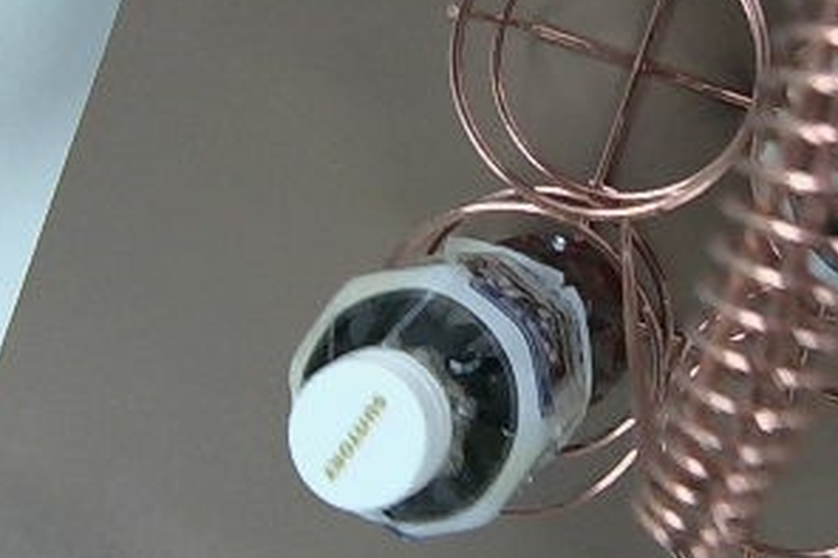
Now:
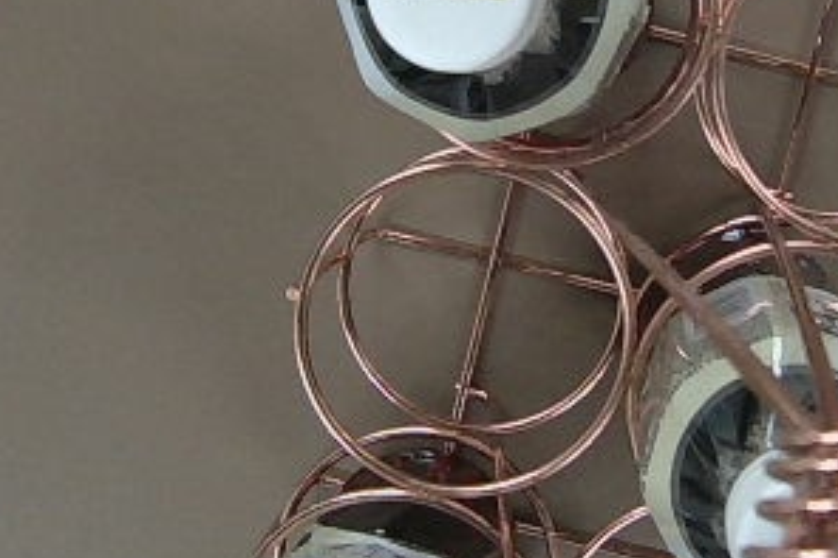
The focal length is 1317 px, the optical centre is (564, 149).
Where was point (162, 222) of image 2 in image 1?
[337, 1]
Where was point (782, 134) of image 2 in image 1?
out of view
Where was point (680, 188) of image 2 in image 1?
hidden
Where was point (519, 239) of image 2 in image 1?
[665, 48]
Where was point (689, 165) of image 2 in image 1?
out of view
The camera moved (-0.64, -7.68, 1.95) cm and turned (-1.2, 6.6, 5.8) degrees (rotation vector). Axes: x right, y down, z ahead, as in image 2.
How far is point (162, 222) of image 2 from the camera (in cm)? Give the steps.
Same point in image 1: (337, 1)
Lens distortion: small
Without the rotation = (337, 1) rotated by (1.2, -6.6, -5.8) degrees = (161, 1)
Shift in y = 1 - 222 = -221 px
Pixels from centre = 1 - 149 = -148 px
Depth = (focal length * move down - pixels from centre * move ahead) / shift = (1317 * (-7.68) - (-148) * 1.95) / (-221) = (-10114.56 - (-288.6)) / (-221) = -9825.96 / (-221) = 44.5 cm
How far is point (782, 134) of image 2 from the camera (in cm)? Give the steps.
Same point in image 1: out of view, so can't triangulate
Depth by eye ≈ 44.2 cm
